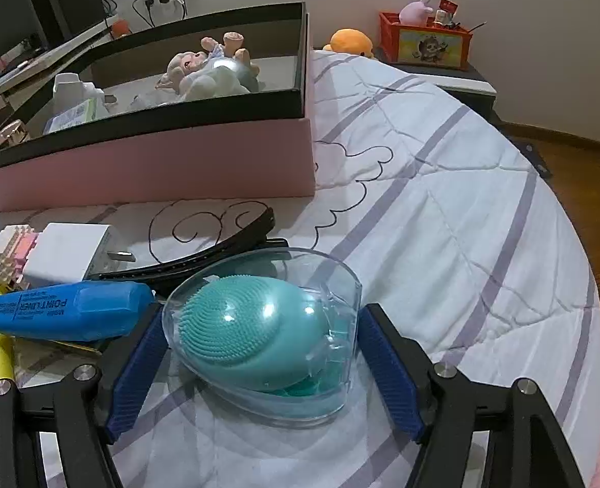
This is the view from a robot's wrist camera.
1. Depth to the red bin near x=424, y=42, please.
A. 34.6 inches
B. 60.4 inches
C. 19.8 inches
A
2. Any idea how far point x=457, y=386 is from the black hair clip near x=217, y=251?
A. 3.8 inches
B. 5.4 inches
A
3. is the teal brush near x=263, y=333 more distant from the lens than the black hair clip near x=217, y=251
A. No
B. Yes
A
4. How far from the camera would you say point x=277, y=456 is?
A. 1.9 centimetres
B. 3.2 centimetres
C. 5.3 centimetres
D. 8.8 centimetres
D
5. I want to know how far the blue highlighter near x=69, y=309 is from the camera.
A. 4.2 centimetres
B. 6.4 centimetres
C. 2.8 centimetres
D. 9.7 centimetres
D
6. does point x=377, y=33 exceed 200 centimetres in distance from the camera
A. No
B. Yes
A
